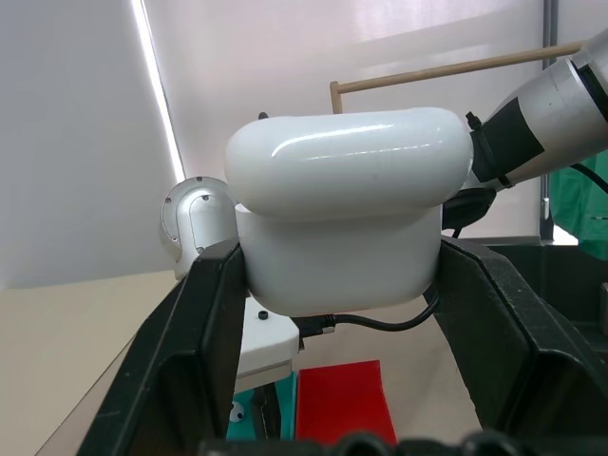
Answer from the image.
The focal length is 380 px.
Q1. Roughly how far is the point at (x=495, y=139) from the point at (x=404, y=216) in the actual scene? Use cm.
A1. About 22.7cm apart.

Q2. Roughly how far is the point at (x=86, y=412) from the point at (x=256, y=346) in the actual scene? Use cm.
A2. About 27.8cm apart.

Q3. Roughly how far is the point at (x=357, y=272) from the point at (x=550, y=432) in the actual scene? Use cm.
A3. About 4.7cm apart.

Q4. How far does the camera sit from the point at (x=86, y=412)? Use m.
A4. Looks like 0.361m.

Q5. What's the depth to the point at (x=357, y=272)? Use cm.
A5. I'd say 9.1cm.

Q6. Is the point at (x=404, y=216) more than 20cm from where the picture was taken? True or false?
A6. false

